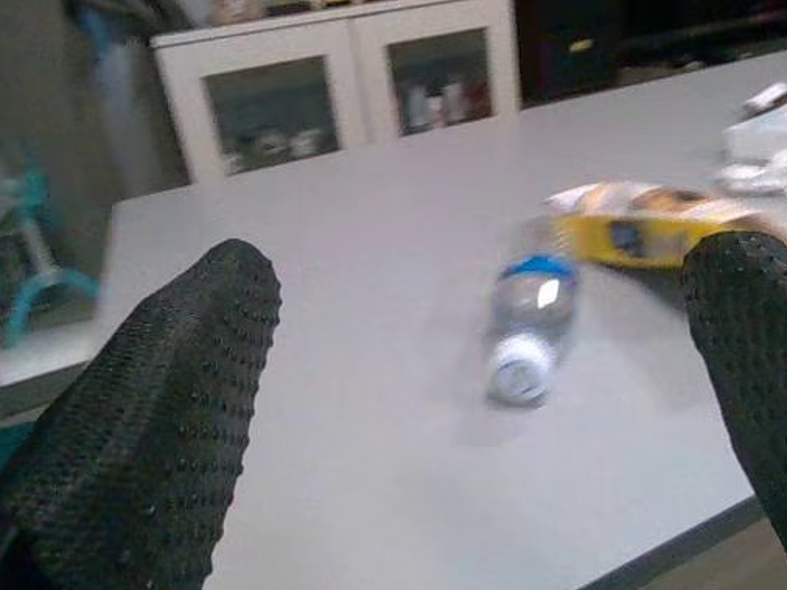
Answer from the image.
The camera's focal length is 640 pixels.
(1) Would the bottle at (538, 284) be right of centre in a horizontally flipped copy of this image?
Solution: No
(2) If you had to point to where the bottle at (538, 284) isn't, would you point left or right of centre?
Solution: Left
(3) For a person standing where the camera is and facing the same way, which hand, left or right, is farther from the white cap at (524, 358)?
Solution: Left
